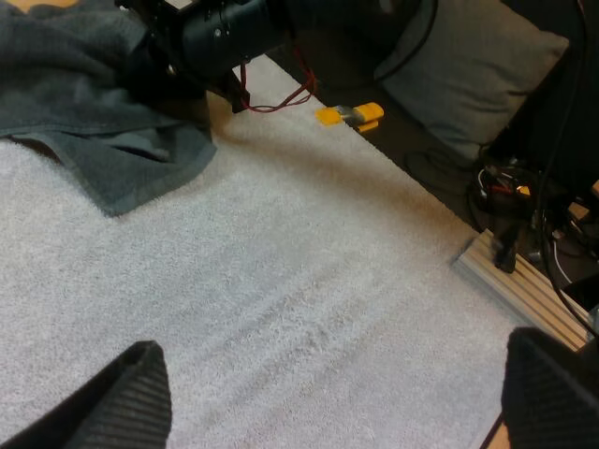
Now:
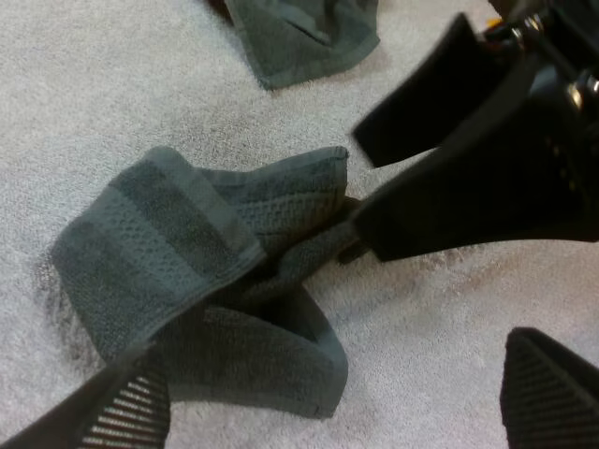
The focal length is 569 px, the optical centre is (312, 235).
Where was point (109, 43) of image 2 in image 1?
out of view
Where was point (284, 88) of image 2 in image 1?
[130, 212]
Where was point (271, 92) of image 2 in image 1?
[118, 218]
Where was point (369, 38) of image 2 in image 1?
[206, 148]
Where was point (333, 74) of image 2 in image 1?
[178, 188]
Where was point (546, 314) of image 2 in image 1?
[421, 368]
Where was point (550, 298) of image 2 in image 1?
[422, 352]
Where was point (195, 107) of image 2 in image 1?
[38, 251]
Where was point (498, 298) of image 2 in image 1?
[375, 365]
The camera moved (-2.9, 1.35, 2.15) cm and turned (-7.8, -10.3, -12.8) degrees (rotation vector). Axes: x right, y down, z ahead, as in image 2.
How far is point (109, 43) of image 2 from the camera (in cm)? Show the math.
Match in image 1: out of view, so can't triangulate
Depth by eye ≈ 45.2 cm
